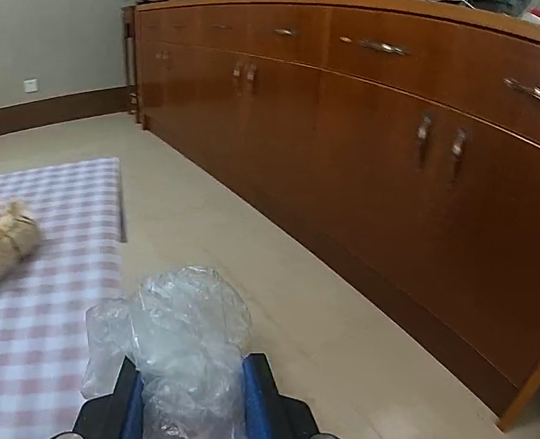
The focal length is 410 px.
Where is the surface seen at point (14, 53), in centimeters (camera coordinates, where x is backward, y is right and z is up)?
(-211.5, -157.7, 113.4)

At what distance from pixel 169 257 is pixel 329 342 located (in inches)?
21.40

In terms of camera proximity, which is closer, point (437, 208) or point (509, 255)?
point (509, 255)

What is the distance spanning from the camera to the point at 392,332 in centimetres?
97.9

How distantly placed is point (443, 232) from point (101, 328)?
83.5cm

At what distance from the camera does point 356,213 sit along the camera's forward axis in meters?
1.047

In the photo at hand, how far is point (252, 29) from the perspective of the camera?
1233mm

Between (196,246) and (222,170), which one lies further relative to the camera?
(222,170)

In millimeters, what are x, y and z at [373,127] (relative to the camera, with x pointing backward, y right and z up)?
(-938, 250, 218)

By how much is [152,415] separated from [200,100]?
1670 mm

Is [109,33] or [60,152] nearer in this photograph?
[60,152]

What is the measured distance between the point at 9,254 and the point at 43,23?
2525 mm

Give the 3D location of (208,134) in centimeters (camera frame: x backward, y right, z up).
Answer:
(-165.6, -24.8, 35.5)

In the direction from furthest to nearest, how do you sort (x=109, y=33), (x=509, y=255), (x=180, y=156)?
(x=109, y=33)
(x=180, y=156)
(x=509, y=255)

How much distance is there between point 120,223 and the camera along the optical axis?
0.453 meters

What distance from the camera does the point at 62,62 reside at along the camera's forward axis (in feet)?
7.660

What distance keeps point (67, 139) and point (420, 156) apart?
2.040 meters

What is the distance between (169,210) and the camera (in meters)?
1.452

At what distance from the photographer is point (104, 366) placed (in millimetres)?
101

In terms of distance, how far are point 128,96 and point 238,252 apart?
1967 mm

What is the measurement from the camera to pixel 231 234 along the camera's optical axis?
1.329 metres

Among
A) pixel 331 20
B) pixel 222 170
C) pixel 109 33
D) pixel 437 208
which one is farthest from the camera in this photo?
pixel 109 33

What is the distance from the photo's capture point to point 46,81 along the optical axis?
2.326 m
